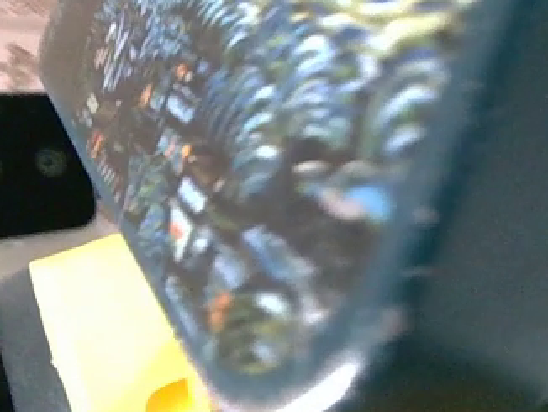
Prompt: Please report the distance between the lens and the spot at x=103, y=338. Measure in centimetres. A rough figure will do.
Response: Around 12 cm

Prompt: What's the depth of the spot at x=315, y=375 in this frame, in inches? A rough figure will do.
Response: Around 2 in

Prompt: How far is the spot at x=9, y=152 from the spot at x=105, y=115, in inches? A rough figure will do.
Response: Around 4 in

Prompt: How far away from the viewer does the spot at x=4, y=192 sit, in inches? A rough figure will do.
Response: Around 7 in

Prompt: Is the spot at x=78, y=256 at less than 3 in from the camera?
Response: No

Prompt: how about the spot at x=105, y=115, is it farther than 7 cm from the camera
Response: Yes

